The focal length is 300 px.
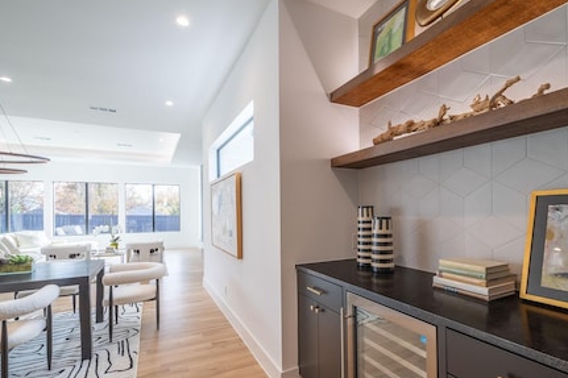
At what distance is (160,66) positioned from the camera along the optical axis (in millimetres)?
3386

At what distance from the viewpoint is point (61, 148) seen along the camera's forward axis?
849 centimetres

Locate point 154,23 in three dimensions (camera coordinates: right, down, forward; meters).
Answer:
(-1.03, -1.34, 2.65)

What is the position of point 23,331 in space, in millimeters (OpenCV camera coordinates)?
(-1863, 1037, 2260)

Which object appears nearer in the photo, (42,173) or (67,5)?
(67,5)

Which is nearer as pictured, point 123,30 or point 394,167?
point 394,167

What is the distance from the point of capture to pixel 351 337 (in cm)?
151

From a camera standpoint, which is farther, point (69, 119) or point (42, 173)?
point (42, 173)

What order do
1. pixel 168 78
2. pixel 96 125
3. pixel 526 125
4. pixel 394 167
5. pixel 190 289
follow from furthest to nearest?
1. pixel 96 125
2. pixel 190 289
3. pixel 168 78
4. pixel 394 167
5. pixel 526 125

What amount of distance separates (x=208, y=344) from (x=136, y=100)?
3393mm

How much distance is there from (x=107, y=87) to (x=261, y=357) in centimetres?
365

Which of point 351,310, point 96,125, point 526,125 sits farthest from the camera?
point 96,125

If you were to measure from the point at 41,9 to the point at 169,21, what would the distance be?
917 mm

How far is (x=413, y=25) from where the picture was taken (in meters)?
1.80

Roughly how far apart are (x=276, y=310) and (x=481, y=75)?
1.90 metres

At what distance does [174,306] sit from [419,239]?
3485 mm

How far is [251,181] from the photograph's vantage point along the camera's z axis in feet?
8.79

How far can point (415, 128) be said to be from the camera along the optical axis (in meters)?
1.67

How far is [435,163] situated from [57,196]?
10614 millimetres

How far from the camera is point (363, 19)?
243cm

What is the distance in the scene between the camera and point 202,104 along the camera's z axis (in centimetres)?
452

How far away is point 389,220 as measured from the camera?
1.81m

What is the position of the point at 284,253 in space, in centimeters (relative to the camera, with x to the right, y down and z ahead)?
(1, 45, 206)
